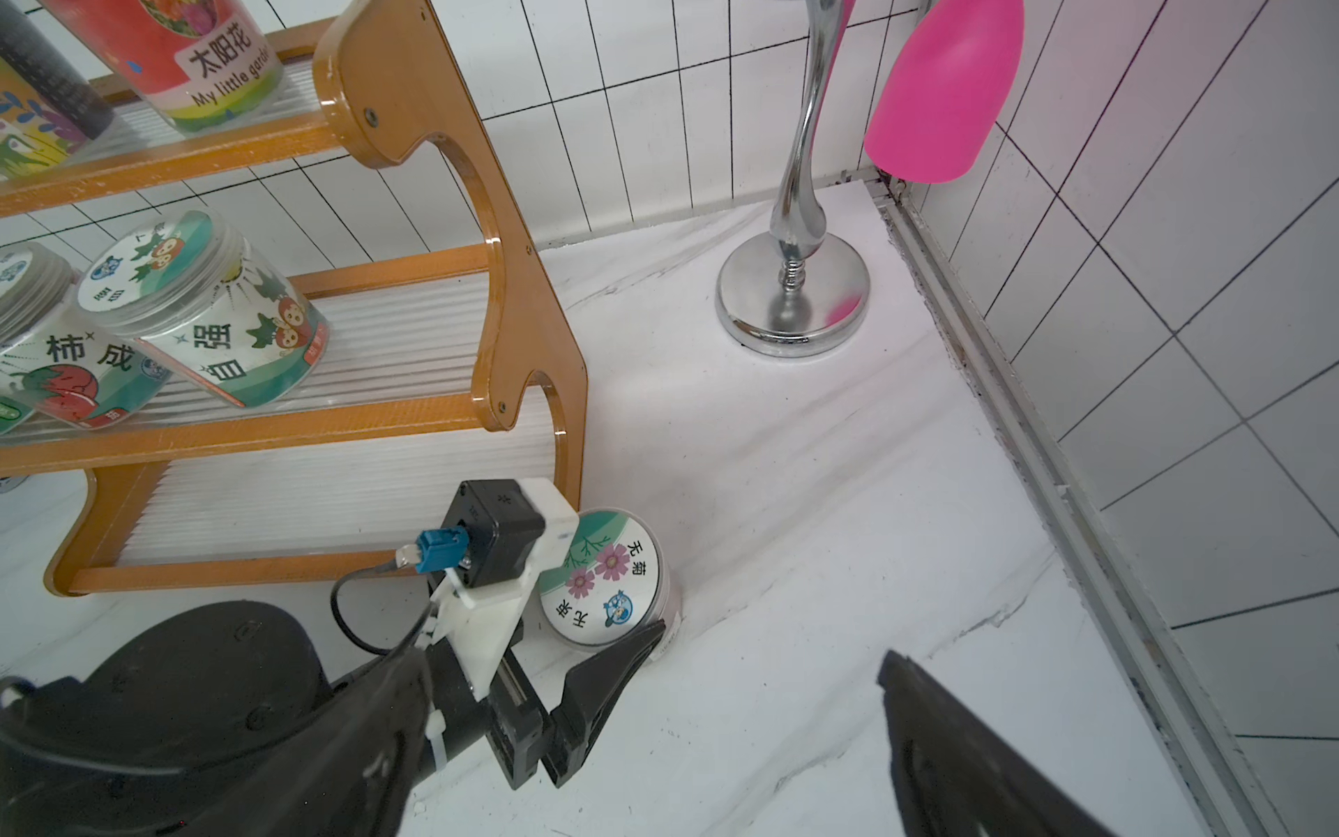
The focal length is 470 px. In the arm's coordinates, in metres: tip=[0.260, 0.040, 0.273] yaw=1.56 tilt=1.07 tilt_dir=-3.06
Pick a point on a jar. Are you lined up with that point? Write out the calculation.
Jar: pixel (183, 289)
Spot straight below the gripper: (714, 737)
Error right in the picture ≈ -0.259 m
Error up in the picture ≈ 0.178 m
Picture right, in the arm's axes = (cos(yaw), sin(yaw)) = (cos(1.56), sin(1.56)) = (0.011, 1.000)
Picture up, in the arm's axes = (-sin(yaw), cos(yaw)) = (-1.000, 0.011)
Move = error right × picture right + error up × picture up = -0.259 × (0.011, 1.000) + 0.178 × (-1.000, 0.011) = (-0.181, -0.257) m
New position = tip + move = (0.260, 0.040) + (-0.181, -0.257) = (0.079, -0.217) m
Length of the move = √((-0.181)² + (-0.257)²) = 0.314 m
Lined up (within 0.02 m)? 0.314 ≥ 0.02, so no
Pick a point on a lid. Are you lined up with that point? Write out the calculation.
Lid: pixel (597, 597)
Spot straight below the gripper: (714, 737)
Error right in the picture ≈ -0.062 m
Error up in the picture ≈ 0.063 m
Picture right, in the arm's axes = (cos(yaw), sin(yaw)) = (cos(1.56), sin(1.56)) = (0.011, 1.000)
Picture up, in the arm's axes = (-sin(yaw), cos(yaw)) = (-1.000, 0.011)
Move = error right × picture right + error up × picture up = -0.062 × (0.011, 1.000) + 0.063 × (-1.000, 0.011) = (-0.064, -0.061) m
New position = tip + move = (0.260, 0.040) + (-0.064, -0.061) = (0.196, -0.021) m
Length of the move = √((-0.064)² + (-0.061)²) = 0.088 m
Lined up (within 0.02 m)? 0.088 ≥ 0.02, so no
